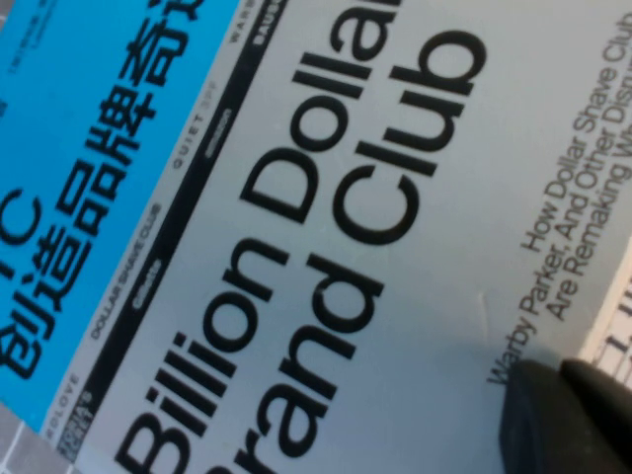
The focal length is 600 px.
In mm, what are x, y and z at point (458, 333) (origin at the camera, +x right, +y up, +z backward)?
(31, -17, -128)

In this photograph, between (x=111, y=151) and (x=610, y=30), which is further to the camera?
(x=111, y=151)

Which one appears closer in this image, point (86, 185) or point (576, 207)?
point (576, 207)

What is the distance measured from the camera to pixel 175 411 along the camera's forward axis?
15.2 cm

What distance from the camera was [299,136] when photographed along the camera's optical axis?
0.150m

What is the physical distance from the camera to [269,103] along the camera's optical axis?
15.6 centimetres

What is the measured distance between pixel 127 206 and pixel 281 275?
0.053m

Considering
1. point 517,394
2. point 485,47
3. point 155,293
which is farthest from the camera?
point 155,293

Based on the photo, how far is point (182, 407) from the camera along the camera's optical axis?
0.151m

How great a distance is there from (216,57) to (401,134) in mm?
59

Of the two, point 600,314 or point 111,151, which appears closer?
point 600,314

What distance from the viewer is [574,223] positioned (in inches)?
4.82

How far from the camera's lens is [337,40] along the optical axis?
15.1 centimetres

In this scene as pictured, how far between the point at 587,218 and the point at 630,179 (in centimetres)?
1.1

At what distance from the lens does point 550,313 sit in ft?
0.399

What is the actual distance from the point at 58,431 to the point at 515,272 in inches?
5.00

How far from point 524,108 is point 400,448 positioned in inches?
3.07

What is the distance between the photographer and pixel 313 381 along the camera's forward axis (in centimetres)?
13.8

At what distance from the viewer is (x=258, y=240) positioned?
5.91 inches

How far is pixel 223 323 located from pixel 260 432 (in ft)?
0.091

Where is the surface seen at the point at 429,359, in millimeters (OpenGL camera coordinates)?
(25, -23, -129)

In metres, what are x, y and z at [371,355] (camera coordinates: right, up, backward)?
(0.013, -0.023, -0.134)

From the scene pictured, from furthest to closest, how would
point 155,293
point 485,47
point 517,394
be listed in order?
point 155,293
point 485,47
point 517,394
